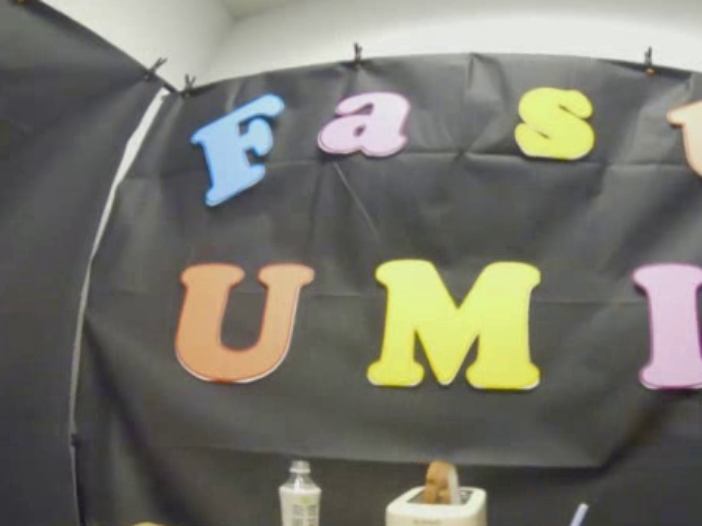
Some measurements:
Query: Pick the farther one: the point at (420, 55) or the point at (666, 179).
Result: the point at (420, 55)
Query: What's the range from the camera to the point at (112, 307) (centimeters)? No need to be exact.
Result: about 117 centimetres
Query: I'd like the distance from the camera to the point at (499, 448). (Unit: centimeters) No need to be exact.
Result: about 81 centimetres
Query: Looking from the camera, how much further away is the point at (293, 279) than the point at (506, 346) (centimeters)? No need to be exact.
Result: about 18 centimetres
Query: Distance, the point at (293, 279) to the point at (666, 179) (centimeters)? No need to be exact.
Result: about 84 centimetres
